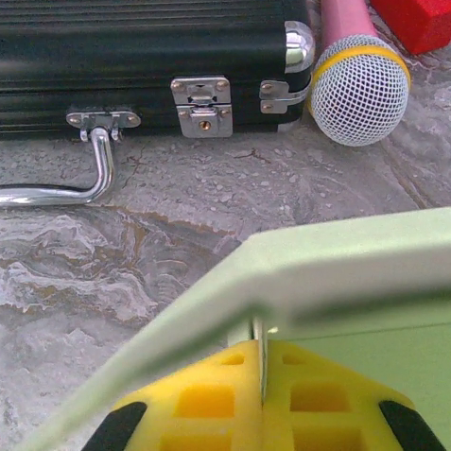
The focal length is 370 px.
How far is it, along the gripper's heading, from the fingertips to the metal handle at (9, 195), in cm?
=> 10.4cm along the approach axis.
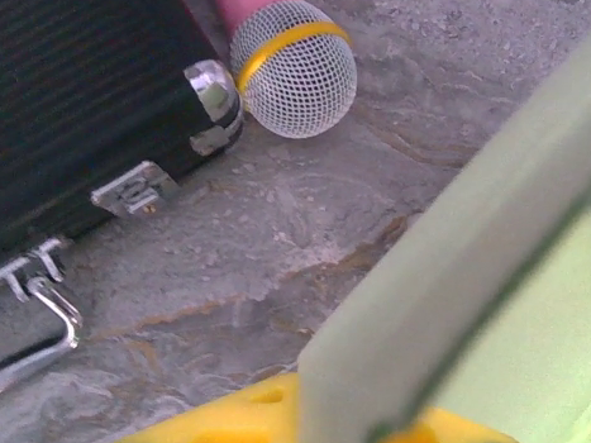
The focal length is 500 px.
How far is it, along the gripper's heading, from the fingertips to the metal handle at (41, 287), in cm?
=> 9.1cm along the approach axis.
